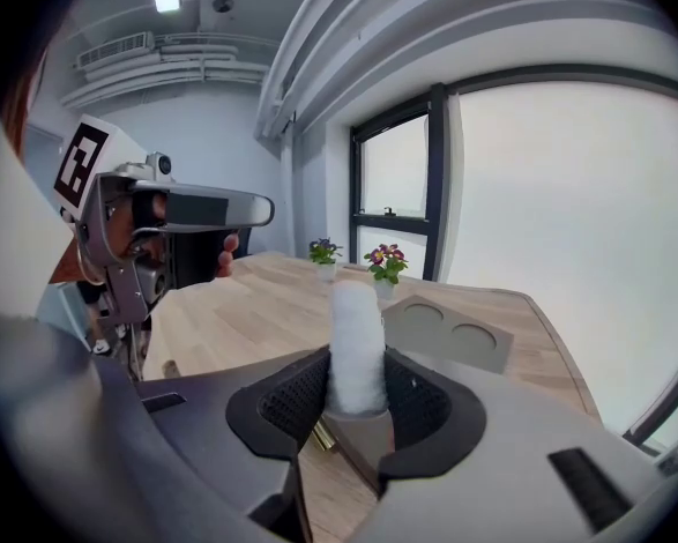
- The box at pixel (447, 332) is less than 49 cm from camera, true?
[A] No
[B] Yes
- B
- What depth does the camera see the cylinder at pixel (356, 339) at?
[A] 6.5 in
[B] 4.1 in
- B
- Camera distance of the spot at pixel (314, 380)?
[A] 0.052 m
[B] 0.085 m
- B
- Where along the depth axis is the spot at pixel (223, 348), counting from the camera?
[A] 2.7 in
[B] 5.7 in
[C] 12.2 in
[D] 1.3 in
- C
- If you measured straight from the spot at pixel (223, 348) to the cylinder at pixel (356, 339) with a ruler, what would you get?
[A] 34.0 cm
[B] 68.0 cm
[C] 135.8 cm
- A
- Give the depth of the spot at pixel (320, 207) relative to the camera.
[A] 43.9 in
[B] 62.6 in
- B
